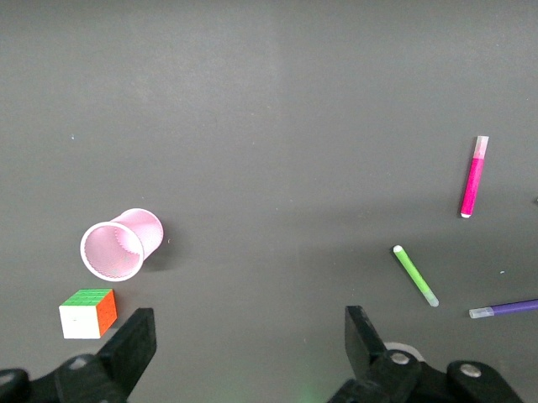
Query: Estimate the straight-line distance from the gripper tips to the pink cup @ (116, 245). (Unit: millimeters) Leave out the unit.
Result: 449
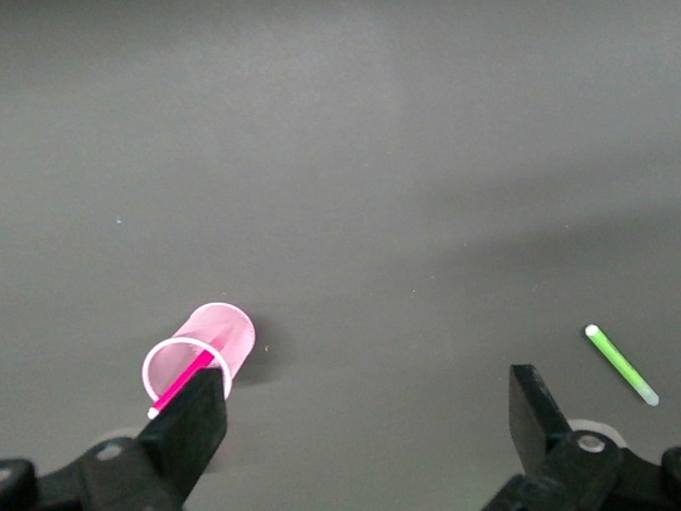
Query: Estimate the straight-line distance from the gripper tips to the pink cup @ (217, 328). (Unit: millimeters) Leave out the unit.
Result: 429
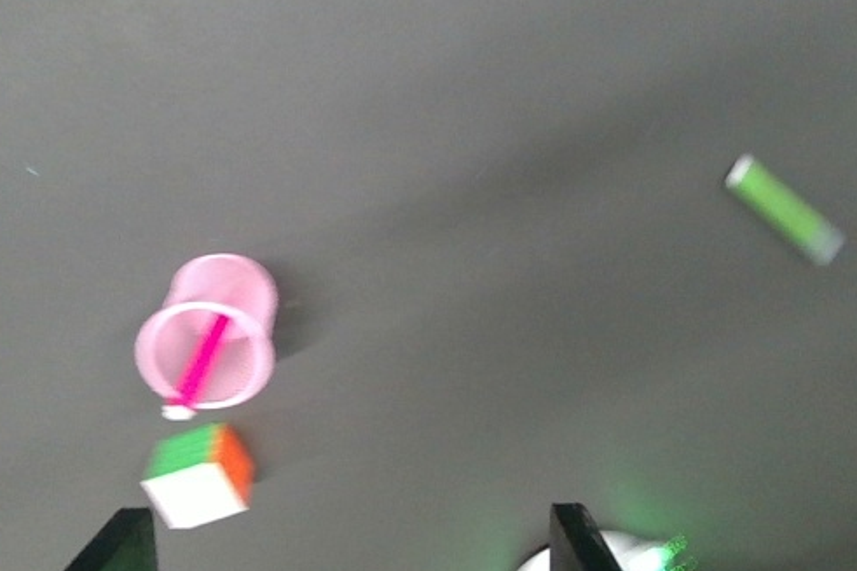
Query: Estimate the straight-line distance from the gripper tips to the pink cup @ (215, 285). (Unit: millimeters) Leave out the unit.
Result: 390
